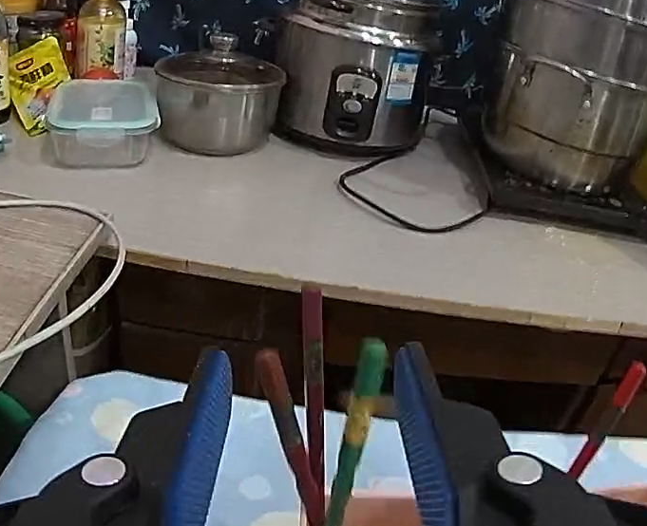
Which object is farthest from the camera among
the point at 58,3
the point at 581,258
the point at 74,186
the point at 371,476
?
the point at 58,3

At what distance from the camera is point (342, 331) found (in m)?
0.75

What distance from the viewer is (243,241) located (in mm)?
620

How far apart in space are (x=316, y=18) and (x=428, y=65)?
18.4 cm

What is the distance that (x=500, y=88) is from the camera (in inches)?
30.83

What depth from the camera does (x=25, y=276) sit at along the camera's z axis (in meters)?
0.46

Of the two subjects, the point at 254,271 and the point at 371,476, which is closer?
the point at 371,476

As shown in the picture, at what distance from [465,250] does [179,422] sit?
2.036 feet

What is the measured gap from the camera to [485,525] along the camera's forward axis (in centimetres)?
7.2

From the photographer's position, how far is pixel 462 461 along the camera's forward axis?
84mm

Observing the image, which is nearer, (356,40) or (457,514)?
(457,514)

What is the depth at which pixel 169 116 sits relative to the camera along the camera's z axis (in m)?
0.77

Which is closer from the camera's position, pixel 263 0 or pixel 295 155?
pixel 295 155

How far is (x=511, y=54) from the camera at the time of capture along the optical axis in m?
0.73

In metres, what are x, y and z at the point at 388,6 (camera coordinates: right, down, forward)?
(0.091, -0.352, 0.747)

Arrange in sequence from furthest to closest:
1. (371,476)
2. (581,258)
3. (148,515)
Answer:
(581,258) → (371,476) → (148,515)

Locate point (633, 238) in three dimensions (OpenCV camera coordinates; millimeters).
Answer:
(464, -27, 789)

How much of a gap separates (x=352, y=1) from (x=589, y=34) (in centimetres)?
32.4

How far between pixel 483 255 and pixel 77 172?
512 mm

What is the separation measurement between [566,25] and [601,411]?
1.975 feet

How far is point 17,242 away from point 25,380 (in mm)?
199

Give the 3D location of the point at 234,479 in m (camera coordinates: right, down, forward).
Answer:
(-0.065, 0.160, 0.408)

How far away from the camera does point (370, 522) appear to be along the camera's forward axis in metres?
0.26
